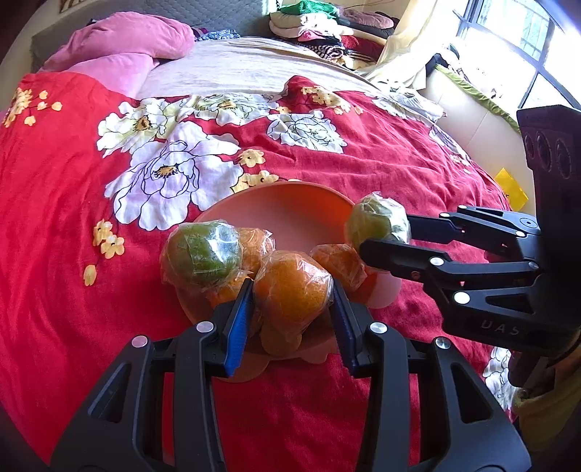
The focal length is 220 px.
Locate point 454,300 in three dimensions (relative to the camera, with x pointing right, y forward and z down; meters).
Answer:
(0.066, 0.070, 0.028)

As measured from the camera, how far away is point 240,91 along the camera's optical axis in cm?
39.0

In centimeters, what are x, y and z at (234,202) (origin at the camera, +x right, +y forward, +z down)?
(-4.6, 17.8, -2.4)

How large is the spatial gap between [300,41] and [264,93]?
1.189m

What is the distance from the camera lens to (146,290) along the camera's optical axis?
0.132 m

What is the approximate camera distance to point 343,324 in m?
0.086

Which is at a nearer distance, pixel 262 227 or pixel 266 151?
pixel 262 227

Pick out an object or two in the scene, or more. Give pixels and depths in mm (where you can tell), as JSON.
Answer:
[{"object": "red flowered quilt", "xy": [73, 225]}, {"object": "footed orange bowl", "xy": [291, 203], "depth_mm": 191}]

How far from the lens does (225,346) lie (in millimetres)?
71

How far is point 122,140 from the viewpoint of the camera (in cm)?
22.8

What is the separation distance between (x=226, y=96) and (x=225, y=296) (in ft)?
1.166

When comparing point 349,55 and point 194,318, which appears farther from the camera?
point 349,55

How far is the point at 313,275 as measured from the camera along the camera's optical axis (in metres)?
0.108

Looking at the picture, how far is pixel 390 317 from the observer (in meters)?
0.156

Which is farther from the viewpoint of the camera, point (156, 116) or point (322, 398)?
point (156, 116)

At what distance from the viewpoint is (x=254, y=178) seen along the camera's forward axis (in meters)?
0.205

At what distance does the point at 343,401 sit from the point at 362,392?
15mm

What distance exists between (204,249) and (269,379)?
9.1cm
